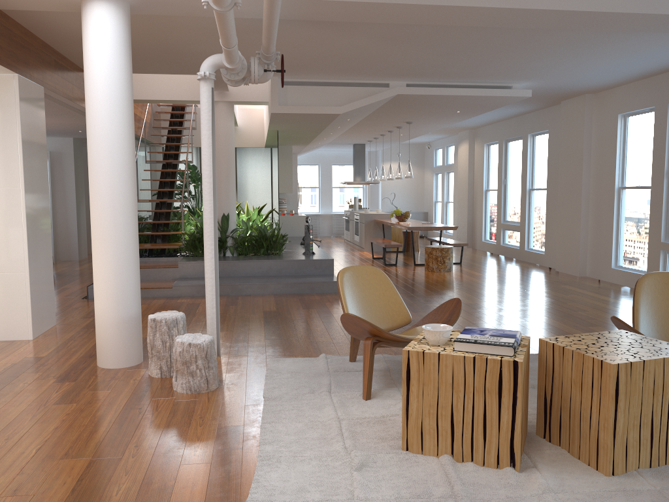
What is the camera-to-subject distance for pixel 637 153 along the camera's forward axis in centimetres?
774

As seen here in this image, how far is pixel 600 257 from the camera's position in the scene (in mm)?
8436

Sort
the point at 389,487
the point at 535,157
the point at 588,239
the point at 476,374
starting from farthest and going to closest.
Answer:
the point at 535,157 → the point at 588,239 → the point at 476,374 → the point at 389,487

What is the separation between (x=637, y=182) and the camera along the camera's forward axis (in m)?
7.76

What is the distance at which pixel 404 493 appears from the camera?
2.44 meters

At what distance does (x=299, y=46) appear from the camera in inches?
225

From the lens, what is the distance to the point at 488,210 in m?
12.7

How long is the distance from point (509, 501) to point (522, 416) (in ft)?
1.42

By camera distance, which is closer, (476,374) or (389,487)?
(389,487)

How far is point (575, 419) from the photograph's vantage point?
9.01 ft

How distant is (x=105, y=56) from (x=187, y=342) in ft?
6.76

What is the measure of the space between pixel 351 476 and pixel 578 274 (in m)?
7.22

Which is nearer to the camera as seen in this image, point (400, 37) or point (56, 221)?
point (400, 37)

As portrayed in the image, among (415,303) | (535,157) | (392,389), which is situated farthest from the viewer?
(535,157)

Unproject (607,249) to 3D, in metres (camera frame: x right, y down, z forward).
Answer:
(3.89, -0.02, 8.26)

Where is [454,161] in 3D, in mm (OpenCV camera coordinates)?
(3009, -2238, 14540)

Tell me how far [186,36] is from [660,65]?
523 cm

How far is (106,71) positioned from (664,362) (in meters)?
3.81

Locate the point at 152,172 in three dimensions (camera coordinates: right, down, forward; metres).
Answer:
(-3.69, -1.58, 11.76)

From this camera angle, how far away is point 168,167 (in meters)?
10.2

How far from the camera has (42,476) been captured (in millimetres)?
2611

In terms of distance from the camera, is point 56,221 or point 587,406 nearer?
point 587,406

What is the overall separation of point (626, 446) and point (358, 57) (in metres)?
4.73
